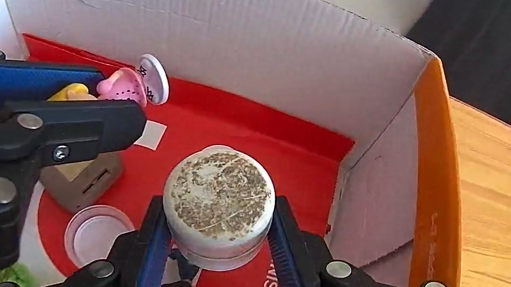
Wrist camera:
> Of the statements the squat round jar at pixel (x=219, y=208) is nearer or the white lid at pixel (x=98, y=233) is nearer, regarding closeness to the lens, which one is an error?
The white lid is nearer.
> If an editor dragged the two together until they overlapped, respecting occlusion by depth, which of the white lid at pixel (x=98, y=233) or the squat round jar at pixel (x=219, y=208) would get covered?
The white lid.
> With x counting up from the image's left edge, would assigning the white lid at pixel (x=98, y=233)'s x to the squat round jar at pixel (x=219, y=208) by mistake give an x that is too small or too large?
Too small.
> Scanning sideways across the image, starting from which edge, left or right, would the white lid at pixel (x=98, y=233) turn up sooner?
Left.
